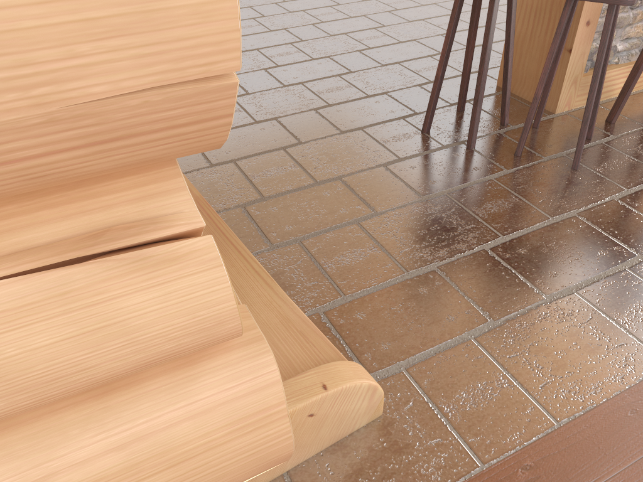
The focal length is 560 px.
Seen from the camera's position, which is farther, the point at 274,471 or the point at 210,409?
the point at 274,471

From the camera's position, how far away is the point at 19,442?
2.43ft

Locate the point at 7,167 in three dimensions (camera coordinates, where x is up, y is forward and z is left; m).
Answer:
(0.07, 0.52, 0.29)

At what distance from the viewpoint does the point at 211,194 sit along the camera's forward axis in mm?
2803

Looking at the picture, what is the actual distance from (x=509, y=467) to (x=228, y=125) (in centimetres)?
143

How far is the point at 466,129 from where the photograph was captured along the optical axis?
11.0 ft

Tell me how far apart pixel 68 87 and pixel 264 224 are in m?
2.13

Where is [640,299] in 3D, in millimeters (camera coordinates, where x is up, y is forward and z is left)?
(-229, 2172, -1245)

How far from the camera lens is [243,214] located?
105 inches

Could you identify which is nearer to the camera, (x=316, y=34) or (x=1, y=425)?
(x=1, y=425)

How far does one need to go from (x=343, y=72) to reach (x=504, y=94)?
1.30 meters

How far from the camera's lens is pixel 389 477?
1602 millimetres

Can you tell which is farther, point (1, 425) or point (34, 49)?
point (1, 425)

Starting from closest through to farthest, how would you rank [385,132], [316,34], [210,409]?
[210,409]
[385,132]
[316,34]

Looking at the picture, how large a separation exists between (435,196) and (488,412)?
4.13 feet

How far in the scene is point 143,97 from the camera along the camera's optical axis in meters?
0.52

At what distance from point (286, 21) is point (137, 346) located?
4939mm

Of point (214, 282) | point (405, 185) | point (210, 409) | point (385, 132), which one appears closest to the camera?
point (214, 282)

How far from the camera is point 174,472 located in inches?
32.4

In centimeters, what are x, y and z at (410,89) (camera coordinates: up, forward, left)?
(105, 384, -62)

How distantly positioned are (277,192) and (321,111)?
99 cm

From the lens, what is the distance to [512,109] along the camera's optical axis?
356 centimetres

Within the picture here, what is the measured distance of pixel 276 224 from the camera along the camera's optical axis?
2593mm
